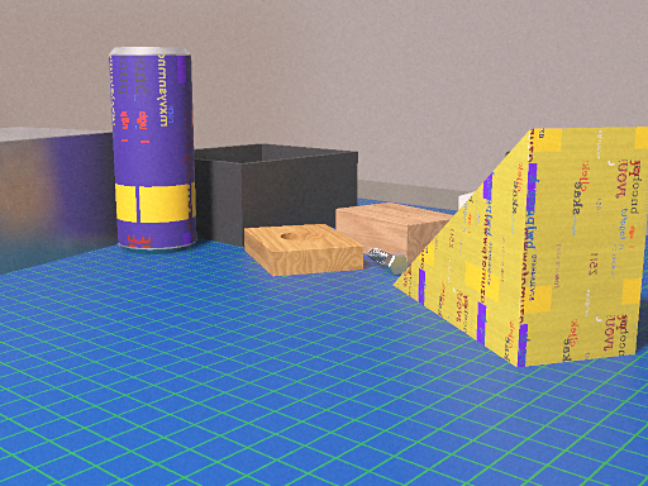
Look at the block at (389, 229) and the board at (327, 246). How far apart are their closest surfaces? 7 mm.
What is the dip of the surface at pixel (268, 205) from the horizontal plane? 90 deg.
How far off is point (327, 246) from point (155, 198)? 121 mm.
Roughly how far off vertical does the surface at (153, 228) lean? 0 deg.
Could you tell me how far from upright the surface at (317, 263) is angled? 0 deg.
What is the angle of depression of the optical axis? 12 deg.
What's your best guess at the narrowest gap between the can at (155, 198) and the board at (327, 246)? 35 mm.
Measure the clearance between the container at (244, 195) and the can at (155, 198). 13 mm.
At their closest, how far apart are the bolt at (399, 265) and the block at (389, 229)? 9 mm.
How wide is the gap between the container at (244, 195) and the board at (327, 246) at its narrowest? 11 mm.
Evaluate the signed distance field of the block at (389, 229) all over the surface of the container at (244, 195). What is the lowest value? 44 mm.
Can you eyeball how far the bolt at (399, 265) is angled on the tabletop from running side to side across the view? 67 deg.
